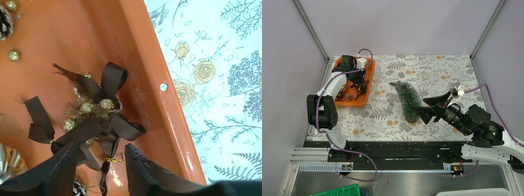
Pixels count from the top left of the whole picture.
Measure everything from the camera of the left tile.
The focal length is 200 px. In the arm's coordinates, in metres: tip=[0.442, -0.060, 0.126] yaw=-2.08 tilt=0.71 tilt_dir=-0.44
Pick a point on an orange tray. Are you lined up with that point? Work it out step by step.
Orange tray: pixel (152, 74)
Spot straight below the gripper: (103, 135)
Error right in the picture ≈ 0.037 m
Error up in the picture ≈ 0.055 m
Picture right, in the arm's axes = (cos(yaw), sin(yaw)) = (cos(-2.08), sin(-2.08)) = (-0.487, -0.873)
Picture up, in the arm's axes = (-sin(yaw), cos(yaw)) = (0.873, -0.487)
Move = error right × picture right + error up × picture up = 0.037 × (-0.487, -0.873) + 0.055 × (0.873, -0.487) = (0.030, -0.059) m
Target = tip + move = (0.442, -0.060) + (0.030, -0.059) = (0.472, -0.119) m
Distance to move = √(0.030² + (-0.059)²) = 0.066 m
Lined up (within 0.02 m)? 0.066 ≥ 0.02, so no
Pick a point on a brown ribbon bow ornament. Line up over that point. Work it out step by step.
Brown ribbon bow ornament: pixel (97, 110)
Spot straight below the gripper: (103, 135)
Error right in the picture ≈ -0.005 m
Error up in the picture ≈ 0.023 m
Picture right, in the arm's axes = (cos(yaw), sin(yaw)) = (cos(-2.08), sin(-2.08)) = (-0.487, -0.873)
Picture up, in the arm's axes = (-sin(yaw), cos(yaw)) = (0.873, -0.487)
Move = error right × picture right + error up × picture up = -0.005 × (-0.487, -0.873) + 0.023 × (0.873, -0.487) = (0.023, -0.007) m
Target = tip + move = (0.442, -0.060) + (0.023, -0.007) = (0.465, -0.067) m
Distance to move = √(0.023² + (-0.007)²) = 0.024 m
Lined up to begin with (within 0.02 m)? 0.024 ≥ 0.02, so no
